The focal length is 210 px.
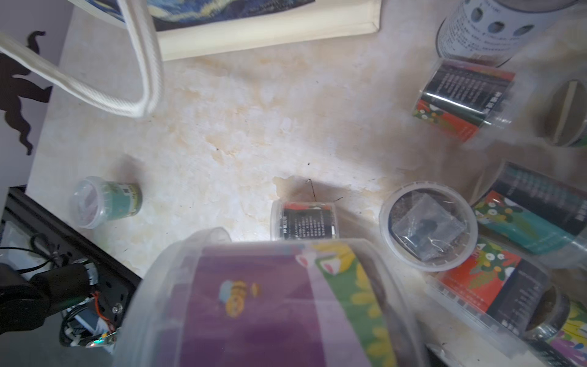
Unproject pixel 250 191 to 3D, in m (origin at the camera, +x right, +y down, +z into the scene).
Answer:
(-0.053, 0.017, 0.292)

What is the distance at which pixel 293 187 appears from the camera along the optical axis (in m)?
0.27

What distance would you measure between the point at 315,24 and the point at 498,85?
0.19 metres

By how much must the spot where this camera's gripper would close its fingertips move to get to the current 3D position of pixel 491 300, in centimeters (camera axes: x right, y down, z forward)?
(16.0, 3.9, 6.7)

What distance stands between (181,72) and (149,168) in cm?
16.0

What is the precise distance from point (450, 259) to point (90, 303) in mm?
518

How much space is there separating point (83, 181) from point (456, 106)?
471 millimetres

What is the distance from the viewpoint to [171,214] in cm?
33.1

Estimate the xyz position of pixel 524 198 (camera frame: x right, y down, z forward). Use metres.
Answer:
(0.184, 0.014, 0.159)

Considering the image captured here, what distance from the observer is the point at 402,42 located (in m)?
0.24

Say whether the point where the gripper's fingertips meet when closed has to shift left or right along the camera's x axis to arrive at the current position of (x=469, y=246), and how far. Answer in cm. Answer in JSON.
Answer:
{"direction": "right", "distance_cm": 14.1}

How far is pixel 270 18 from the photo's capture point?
26.2cm

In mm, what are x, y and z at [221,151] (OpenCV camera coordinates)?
(-100, -38, 310)

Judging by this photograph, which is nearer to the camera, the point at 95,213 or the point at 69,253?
the point at 95,213

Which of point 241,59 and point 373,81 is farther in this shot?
point 241,59

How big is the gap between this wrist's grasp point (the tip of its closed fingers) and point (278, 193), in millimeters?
187

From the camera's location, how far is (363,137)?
0.25 meters

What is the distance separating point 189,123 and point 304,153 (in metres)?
0.20

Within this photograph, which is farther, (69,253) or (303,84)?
(69,253)

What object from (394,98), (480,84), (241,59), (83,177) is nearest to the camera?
(480,84)

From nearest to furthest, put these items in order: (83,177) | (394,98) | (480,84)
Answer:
1. (480,84)
2. (394,98)
3. (83,177)

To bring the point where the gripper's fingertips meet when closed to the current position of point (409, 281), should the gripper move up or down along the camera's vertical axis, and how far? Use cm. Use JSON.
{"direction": "down", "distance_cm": 5.5}

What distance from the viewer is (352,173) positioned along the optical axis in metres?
0.25

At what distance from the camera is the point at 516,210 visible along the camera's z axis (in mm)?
162

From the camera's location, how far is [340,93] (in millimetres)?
262

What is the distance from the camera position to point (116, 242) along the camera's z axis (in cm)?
36.3

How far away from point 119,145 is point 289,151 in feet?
1.06
